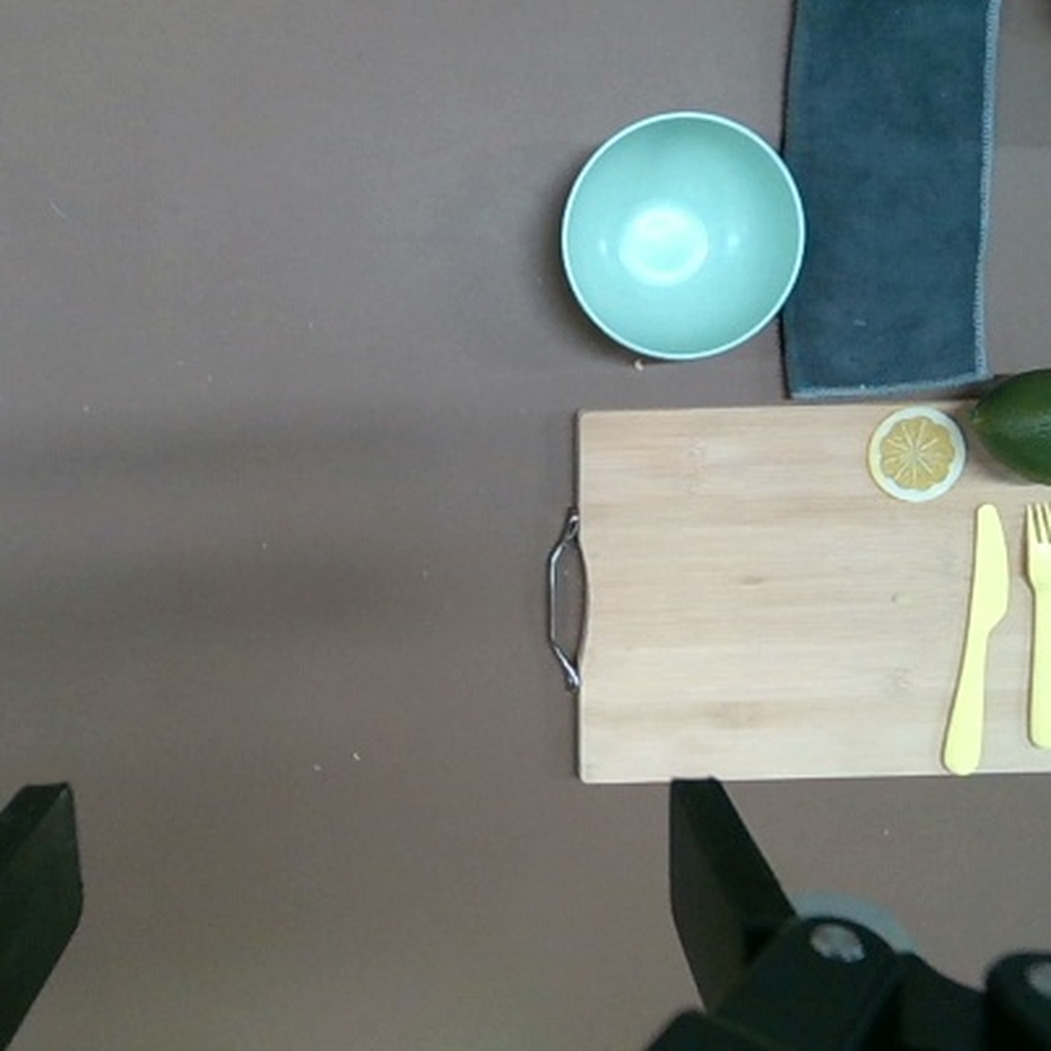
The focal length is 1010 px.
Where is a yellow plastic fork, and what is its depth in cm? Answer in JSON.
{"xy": [1047, 532], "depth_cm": 61.0}
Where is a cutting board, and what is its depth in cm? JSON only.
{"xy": [776, 607], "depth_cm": 62.0}
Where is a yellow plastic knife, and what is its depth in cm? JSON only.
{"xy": [989, 594], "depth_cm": 61.8}
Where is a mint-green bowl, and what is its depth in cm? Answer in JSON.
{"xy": [682, 212], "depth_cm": 58.5}
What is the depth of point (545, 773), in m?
0.64
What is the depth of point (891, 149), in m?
0.59
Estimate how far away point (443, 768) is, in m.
0.64
